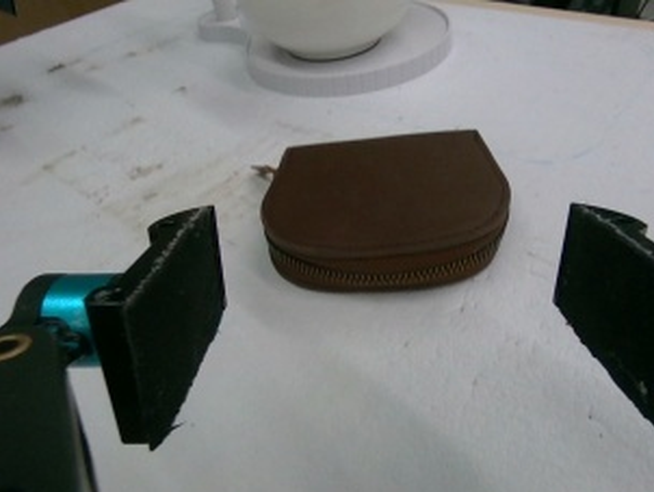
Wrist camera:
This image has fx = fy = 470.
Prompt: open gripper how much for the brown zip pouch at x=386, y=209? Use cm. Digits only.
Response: 10.0

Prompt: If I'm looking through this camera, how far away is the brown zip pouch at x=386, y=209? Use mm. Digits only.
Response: 192

